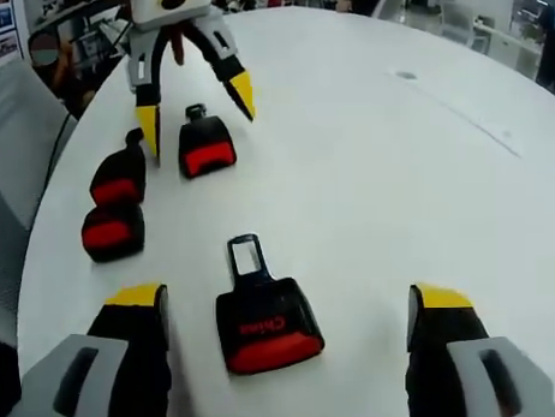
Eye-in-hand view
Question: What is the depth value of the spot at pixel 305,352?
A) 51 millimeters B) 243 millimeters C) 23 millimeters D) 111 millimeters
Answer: D)

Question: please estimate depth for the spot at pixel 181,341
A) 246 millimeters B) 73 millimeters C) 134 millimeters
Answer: C)

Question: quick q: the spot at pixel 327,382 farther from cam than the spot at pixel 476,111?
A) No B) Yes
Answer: A)

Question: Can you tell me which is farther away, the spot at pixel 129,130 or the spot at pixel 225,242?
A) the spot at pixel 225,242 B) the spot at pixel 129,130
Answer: B)

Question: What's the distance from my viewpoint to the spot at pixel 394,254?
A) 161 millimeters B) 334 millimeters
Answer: A)

